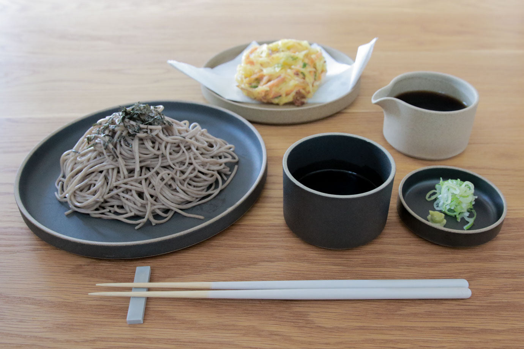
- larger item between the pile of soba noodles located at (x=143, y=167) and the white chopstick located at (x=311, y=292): the white chopstick
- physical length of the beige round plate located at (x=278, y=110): 13.9 cm
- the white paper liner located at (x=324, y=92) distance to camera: 62.5 cm
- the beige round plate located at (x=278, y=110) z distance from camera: 58.3 cm
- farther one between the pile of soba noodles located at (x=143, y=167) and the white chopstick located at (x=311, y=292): the pile of soba noodles
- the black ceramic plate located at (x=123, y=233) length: 19.1 cm
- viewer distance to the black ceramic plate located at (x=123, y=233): 47.4 cm
